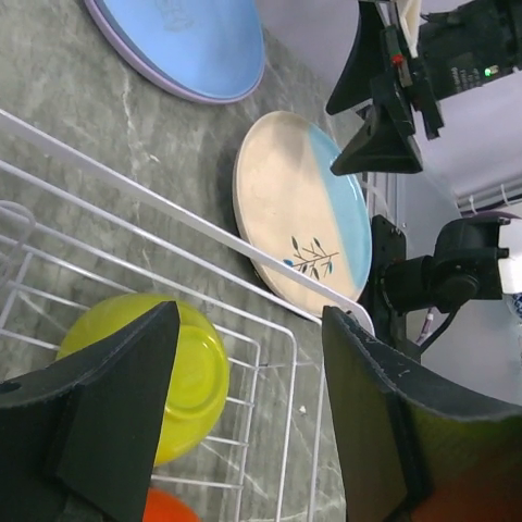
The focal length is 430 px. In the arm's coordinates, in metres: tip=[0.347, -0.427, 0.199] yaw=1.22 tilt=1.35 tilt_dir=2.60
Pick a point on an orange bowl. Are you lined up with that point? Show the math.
Orange bowl: pixel (166, 506)
Going straight down, the gripper lands at: (80, 371)
Gap right in the image ≈ 0.048 m
Gap up in the image ≈ -0.076 m
Image right, in the arm's axes = (cos(yaw), sin(yaw)) = (cos(1.22), sin(1.22)) = (0.344, 0.939)
Image up, in the arm's axes = (-sin(yaw), cos(yaw)) = (-0.939, 0.344)
Move = gap right × image right + gap up × image up = 0.048 × (0.344, 0.939) + (-0.076) × (-0.939, 0.344) = (0.088, 0.019) m
Target = tip + move = (0.347, -0.427) + (0.088, 0.019) = (0.435, -0.408) m
Length of the move = √(0.088² + 0.019²) = 0.090 m
Lined up (within 0.02 m)? 0.090 ≥ 0.02, so no
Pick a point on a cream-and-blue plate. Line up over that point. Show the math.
Cream-and-blue plate: pixel (300, 212)
Going straight down, the gripper lands at: (80, 371)
Gap right in the image ≈ 0.172 m
Gap up in the image ≈ 0.167 m
Image right, in the arm's axes = (cos(yaw), sin(yaw)) = (cos(1.22), sin(1.22)) = (0.344, 0.939)
Image up, in the arm's axes = (-sin(yaw), cos(yaw)) = (-0.939, 0.344)
Move = gap right × image right + gap up × image up = 0.172 × (0.344, 0.939) + 0.167 × (-0.939, 0.344) = (-0.098, 0.219) m
Target = tip + move = (0.347, -0.427) + (-0.098, 0.219) = (0.249, -0.208) m
Length of the move = √((-0.098)² + 0.219²) = 0.240 m
Lined up to begin with (within 0.02 m)? 0.240 ≥ 0.02, so no
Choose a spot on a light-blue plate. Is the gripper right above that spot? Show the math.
Light-blue plate: pixel (203, 44)
Going straight down, the gripper lands at: (80, 371)
Gap right in the image ≈ 0.055 m
Gap up in the image ≈ 0.317 m
Image right, in the arm's axes = (cos(yaw), sin(yaw)) = (cos(1.22), sin(1.22)) = (0.344, 0.939)
Image up, in the arm's axes = (-sin(yaw), cos(yaw)) = (-0.939, 0.344)
Move = gap right × image right + gap up × image up = 0.055 × (0.344, 0.939) + 0.317 × (-0.939, 0.344) = (-0.279, 0.161) m
Target = tip + move = (0.347, -0.427) + (-0.279, 0.161) = (0.068, -0.266) m
Length of the move = √((-0.279)² + 0.161²) = 0.322 m
Lined up (within 0.02 m)? 0.322 ≥ 0.02, so no
